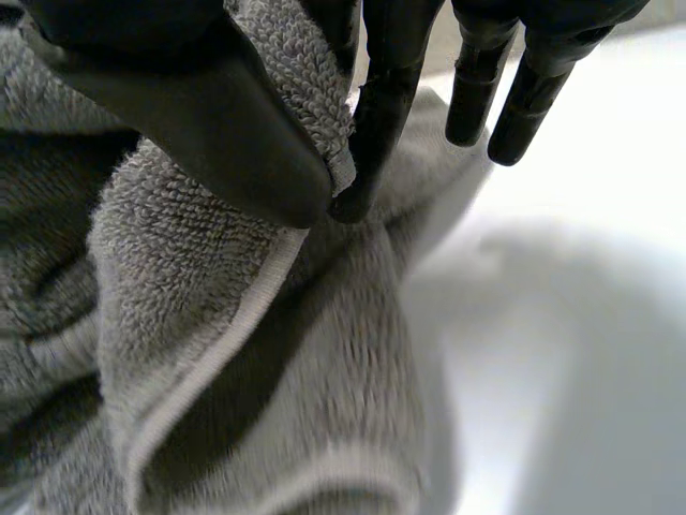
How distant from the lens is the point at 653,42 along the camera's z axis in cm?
46.8

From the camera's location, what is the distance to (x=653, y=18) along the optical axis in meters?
0.508

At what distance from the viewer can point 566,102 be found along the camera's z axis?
391 mm

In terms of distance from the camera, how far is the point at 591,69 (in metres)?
0.453
